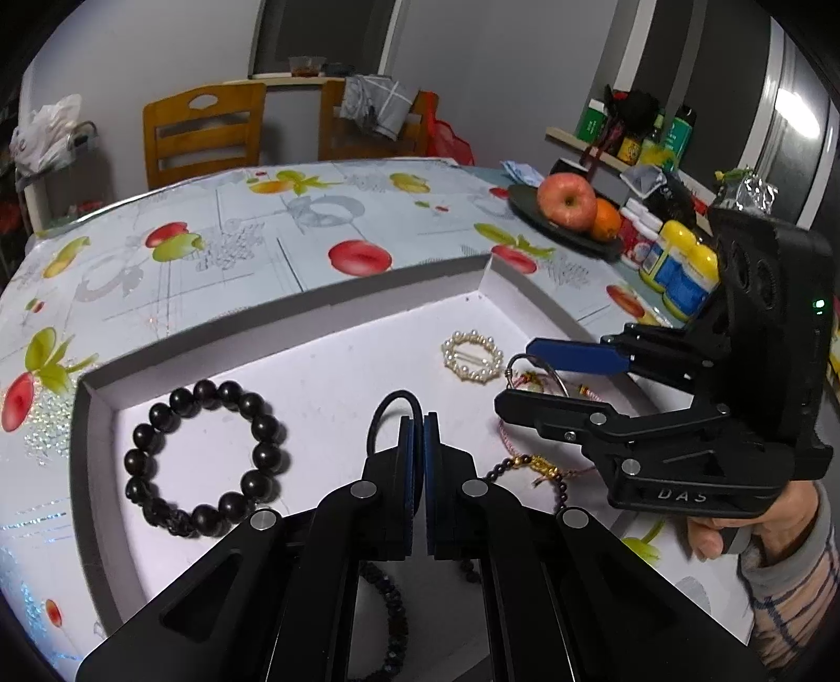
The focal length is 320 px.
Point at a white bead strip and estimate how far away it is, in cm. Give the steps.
Location: (488, 368)
Edge pixels: (441, 349), (503, 361)
Apparent span = √((503 - 441)² + (361 - 349)²) = 63 px
Physical span ≈ 4.2 cm
Depth = focal length × physical span / apparent span = 320 × 4.2 / 63 = 21.3 cm
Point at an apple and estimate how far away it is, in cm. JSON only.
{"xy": [567, 197], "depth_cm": 35.9}
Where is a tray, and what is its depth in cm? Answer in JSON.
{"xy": [520, 195], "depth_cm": 43.7}
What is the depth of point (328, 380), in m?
0.174
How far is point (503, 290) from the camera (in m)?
0.243
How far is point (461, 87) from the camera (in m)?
1.075
